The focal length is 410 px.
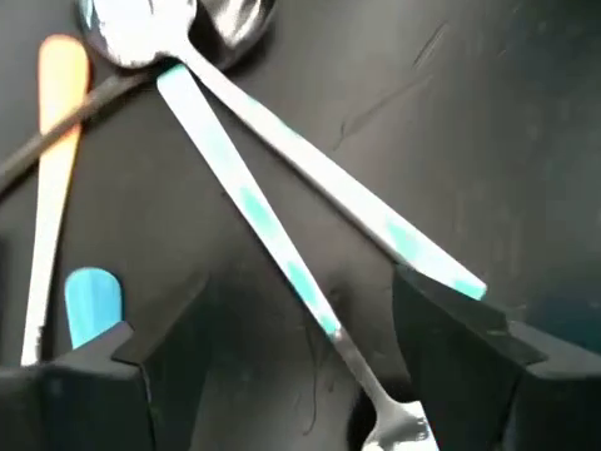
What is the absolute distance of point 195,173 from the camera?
0.449 feet

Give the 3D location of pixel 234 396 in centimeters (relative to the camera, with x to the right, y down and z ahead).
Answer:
(-2.1, 5.5, 13.0)

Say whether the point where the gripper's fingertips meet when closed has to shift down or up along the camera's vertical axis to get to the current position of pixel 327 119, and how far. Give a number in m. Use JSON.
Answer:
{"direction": "up", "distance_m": 0.056}

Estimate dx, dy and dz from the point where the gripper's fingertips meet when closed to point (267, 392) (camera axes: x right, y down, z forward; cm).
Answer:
(-1.2, 3.6, 2.2)

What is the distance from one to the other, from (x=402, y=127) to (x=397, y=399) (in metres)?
0.09

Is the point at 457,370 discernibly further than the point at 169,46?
No

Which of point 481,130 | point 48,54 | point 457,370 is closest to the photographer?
point 457,370

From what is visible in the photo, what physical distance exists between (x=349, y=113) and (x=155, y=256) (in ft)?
0.28

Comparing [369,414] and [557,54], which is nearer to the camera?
[369,414]

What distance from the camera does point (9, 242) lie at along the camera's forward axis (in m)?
0.12

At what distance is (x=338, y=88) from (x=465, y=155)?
0.05 metres

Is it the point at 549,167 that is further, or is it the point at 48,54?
the point at 549,167

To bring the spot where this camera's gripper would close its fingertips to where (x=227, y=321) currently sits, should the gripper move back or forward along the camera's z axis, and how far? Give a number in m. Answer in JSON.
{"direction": "forward", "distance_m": 0.023}

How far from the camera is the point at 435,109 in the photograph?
15.1 cm

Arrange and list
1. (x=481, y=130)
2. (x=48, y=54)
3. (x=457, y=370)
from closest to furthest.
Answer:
(x=457, y=370), (x=48, y=54), (x=481, y=130)

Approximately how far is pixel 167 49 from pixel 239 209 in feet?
0.20

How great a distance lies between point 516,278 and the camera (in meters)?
0.15

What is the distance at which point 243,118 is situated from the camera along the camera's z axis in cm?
13.9

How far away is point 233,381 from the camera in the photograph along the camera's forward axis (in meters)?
0.13

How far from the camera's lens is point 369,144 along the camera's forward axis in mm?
146

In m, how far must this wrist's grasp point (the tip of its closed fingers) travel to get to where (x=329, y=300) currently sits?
0.03

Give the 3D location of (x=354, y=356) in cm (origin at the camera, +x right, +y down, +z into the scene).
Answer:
(1.8, 4.3, 13.7)

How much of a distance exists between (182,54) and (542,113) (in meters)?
0.13

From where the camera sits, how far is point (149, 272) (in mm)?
131

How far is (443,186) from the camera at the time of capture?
14.8 cm

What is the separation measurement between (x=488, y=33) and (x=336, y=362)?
0.13m

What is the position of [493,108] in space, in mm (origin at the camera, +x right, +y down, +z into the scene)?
(70, -43, 155)
